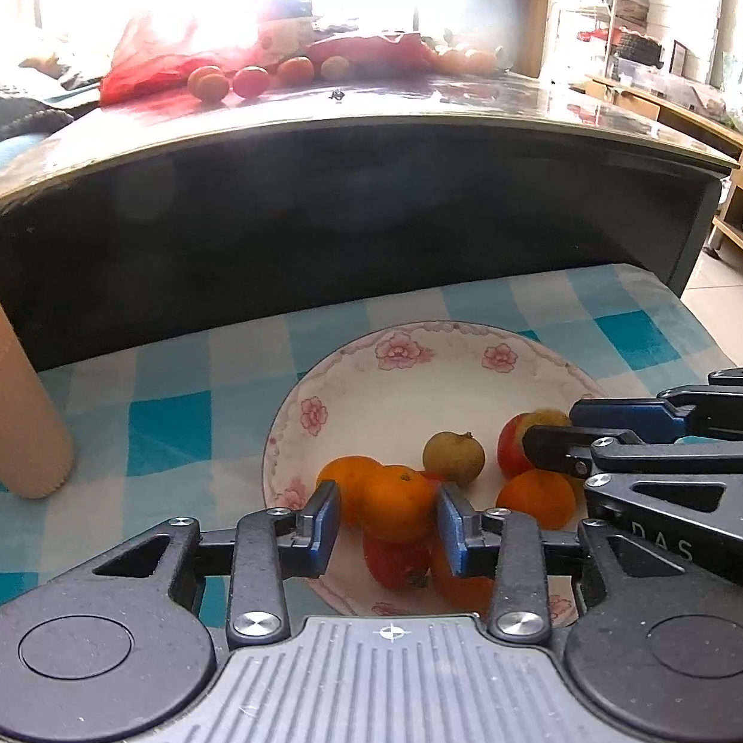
The nearer to the camera, of the blue-and-white checked cloth and the tomato at pixel (400,566), is the tomato.
